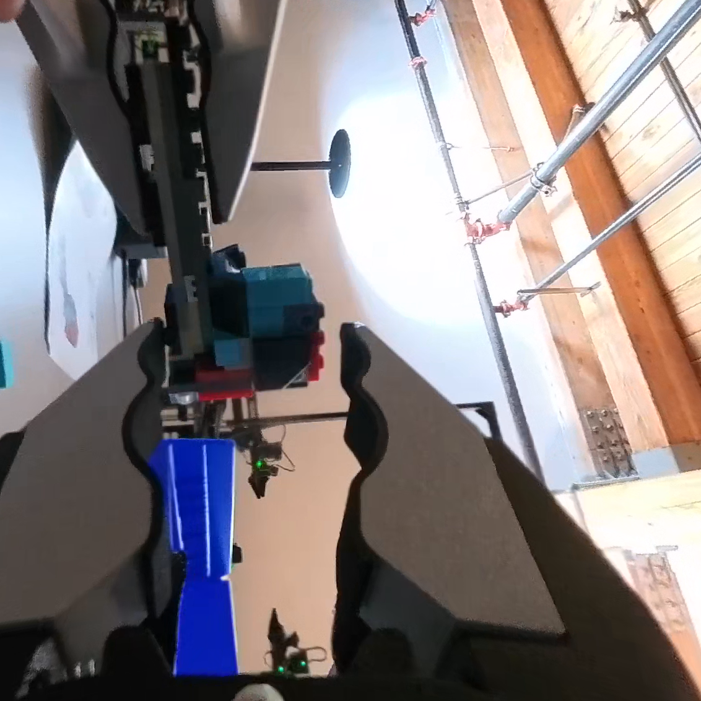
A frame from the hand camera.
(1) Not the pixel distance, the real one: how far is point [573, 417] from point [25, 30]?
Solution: 3.39 m
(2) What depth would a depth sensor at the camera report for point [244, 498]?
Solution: 2.56 m
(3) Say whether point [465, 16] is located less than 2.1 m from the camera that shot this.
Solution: no
